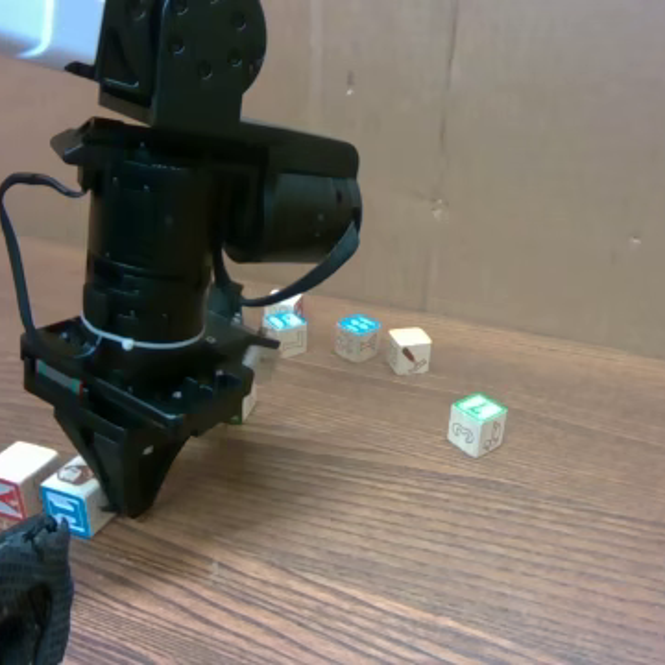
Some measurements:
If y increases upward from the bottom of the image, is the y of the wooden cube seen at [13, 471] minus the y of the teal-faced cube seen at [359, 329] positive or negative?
Negative.
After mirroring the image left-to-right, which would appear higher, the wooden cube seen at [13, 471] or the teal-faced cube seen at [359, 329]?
The teal-faced cube.
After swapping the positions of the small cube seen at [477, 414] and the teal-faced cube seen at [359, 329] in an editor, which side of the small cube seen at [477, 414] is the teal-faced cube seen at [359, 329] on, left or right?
Right.
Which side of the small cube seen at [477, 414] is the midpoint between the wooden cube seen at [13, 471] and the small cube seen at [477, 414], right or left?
Left.
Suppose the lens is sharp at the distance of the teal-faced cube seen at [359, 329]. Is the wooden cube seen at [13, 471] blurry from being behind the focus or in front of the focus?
In front of the focus.
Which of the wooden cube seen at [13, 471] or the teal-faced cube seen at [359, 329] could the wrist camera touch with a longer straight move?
The teal-faced cube.
